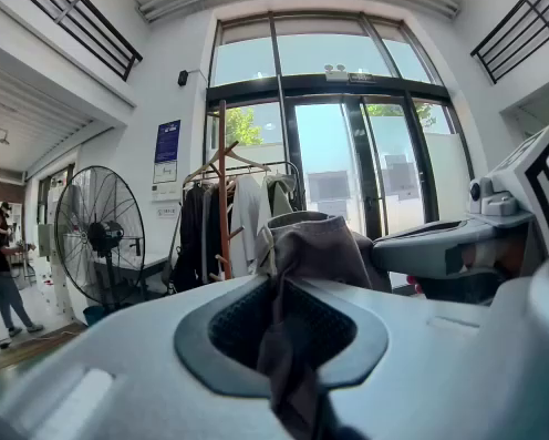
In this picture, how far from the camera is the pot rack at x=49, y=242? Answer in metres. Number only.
not in the image
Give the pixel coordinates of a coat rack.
x=221, y=191
